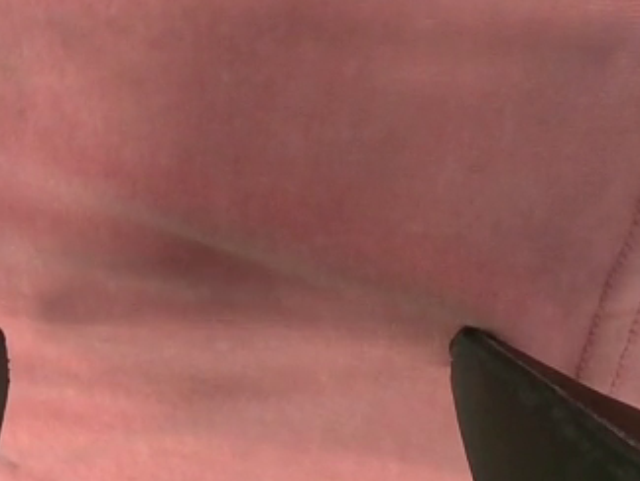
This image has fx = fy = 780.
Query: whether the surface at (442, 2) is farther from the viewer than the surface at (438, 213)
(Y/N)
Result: N.
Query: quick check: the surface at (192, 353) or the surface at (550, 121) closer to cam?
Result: The surface at (550, 121).
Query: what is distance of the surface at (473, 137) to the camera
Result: 5 inches.
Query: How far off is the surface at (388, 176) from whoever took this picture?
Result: 5 inches.
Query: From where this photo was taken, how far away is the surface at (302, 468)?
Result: 7 inches.
